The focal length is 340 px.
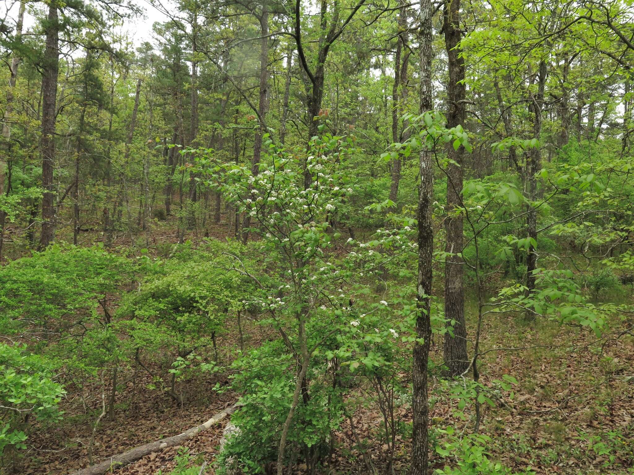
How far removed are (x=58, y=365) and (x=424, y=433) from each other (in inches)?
245

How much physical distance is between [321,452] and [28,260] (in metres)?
7.25

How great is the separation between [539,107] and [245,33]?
51.9 feet

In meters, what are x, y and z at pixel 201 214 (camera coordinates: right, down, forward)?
(-7.07, -1.39, 20.48)

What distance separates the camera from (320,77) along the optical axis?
6270 mm

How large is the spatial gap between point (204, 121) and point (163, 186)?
8.65m

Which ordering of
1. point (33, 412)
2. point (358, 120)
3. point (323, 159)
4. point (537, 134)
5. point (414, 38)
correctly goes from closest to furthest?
1. point (323, 159)
2. point (33, 412)
3. point (537, 134)
4. point (414, 38)
5. point (358, 120)

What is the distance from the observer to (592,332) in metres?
8.83

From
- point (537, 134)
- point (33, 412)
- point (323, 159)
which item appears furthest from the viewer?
point (537, 134)

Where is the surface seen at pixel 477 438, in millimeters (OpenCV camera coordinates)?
(1433, 1794, 2994)

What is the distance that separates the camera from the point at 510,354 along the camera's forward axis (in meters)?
8.05

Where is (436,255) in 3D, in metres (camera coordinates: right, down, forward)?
(1.43, 0.21, 4.02)

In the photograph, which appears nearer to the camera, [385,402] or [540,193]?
[385,402]

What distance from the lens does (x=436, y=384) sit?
567 cm

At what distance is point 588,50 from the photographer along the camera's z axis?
5004 millimetres

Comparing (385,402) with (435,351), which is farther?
(435,351)

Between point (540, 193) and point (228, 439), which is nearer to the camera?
point (228, 439)

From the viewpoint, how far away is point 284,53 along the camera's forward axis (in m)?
14.1

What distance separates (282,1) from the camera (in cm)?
949

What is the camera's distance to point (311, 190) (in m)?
3.85

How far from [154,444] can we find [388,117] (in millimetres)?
19973

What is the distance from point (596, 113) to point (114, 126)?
88.5 ft

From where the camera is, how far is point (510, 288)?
385cm
